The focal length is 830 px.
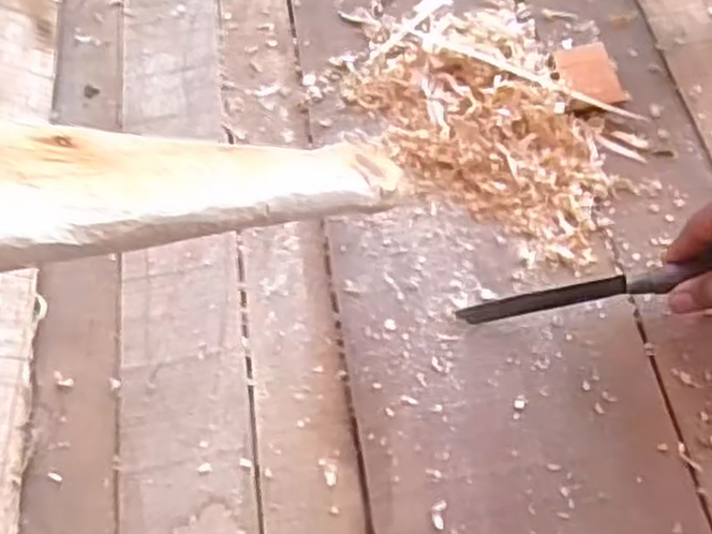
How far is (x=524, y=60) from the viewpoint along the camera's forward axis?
0.644 meters

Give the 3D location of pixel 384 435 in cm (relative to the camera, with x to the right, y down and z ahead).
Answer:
(1.8, 10.6, 52.8)

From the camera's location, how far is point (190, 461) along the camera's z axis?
1.771 feet

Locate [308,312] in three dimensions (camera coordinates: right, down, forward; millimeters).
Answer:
(-33, 31, 583)

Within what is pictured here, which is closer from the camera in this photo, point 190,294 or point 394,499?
point 394,499

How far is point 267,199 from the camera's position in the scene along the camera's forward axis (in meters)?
0.304

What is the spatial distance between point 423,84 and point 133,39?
273 millimetres

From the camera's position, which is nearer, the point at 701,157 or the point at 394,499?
the point at 394,499

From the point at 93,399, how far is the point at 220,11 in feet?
1.182

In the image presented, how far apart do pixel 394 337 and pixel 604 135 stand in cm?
22.9

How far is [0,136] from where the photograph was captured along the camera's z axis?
206mm

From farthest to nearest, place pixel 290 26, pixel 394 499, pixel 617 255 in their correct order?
pixel 290 26
pixel 617 255
pixel 394 499

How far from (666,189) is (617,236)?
0.057 m

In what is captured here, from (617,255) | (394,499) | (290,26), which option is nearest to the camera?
(394,499)

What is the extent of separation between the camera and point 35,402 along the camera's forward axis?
0.561 meters

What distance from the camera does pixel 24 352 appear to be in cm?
56.4

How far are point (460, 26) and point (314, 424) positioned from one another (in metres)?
0.348

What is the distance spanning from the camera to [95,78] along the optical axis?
0.717 meters

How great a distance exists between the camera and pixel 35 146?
0.213 meters

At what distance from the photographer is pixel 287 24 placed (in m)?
0.707

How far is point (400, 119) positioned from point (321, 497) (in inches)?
11.30

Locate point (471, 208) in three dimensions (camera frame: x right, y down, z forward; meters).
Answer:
(0.084, -0.043, 0.597)
